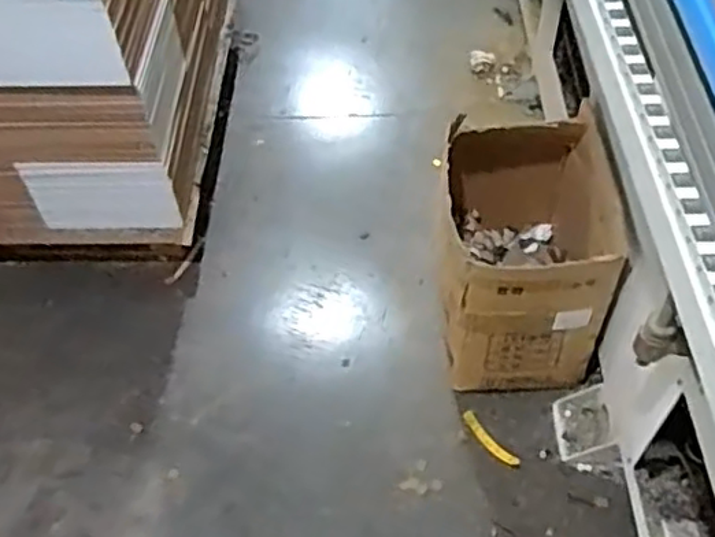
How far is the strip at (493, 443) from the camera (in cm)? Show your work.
Opposite edges: (463, 412), (516, 467)
Physical span: about 18.1 cm
Apparent span = sqrt((516 - 463)^2 + (467 - 412)^2) = 76 px
Focal length: about 770 px
Depth = focal length * physical span / apparent span = 770 * 18.1 / 76 = 183.4 cm
